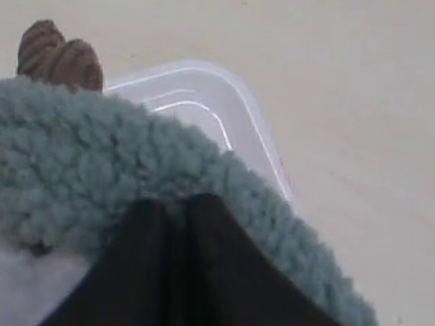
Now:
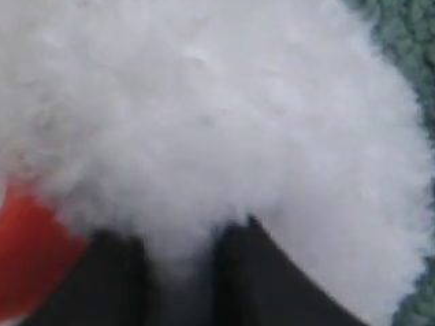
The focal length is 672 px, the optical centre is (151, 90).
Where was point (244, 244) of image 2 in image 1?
on the gripper
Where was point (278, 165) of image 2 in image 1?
out of view
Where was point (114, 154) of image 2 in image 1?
out of view
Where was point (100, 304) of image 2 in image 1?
on the gripper
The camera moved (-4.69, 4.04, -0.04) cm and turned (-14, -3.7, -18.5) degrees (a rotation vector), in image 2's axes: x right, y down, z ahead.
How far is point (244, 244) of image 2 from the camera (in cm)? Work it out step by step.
In image 1: it moves with the camera, so can't triangulate
Depth ≈ 9.6 cm
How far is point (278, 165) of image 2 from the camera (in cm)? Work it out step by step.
In image 1: out of view, so can't triangulate
Depth ≈ 11.8 cm
